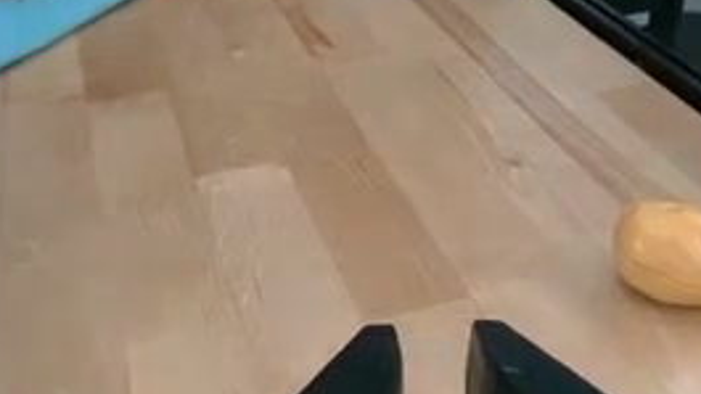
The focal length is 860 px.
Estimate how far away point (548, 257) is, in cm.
38.1
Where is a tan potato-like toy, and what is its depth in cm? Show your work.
Position in the image: (686, 257)
Edge pixels: (687, 207), (687, 305)
Apparent size = 305 - 207 = 98 px
Real size ≈ 3.9 cm
Depth = focal length · real size / apparent size = 860 · 3.9 / 98 = 34.2 cm
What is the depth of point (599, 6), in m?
0.61
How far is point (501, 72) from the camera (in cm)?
52.8
